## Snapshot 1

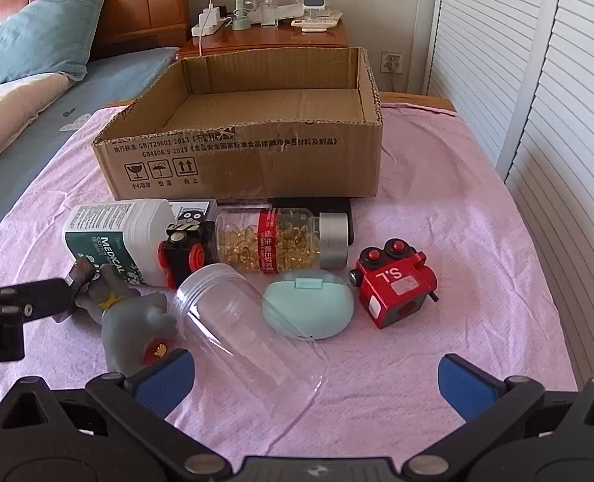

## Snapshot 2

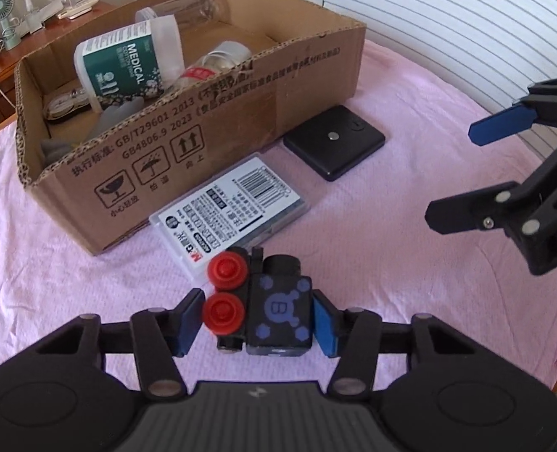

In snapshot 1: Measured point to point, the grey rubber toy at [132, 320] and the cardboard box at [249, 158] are 161 mm apart.
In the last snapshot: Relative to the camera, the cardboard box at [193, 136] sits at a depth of 166 mm.
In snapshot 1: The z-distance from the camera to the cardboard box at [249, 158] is 303 mm.
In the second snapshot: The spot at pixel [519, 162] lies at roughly 232 mm from the camera.
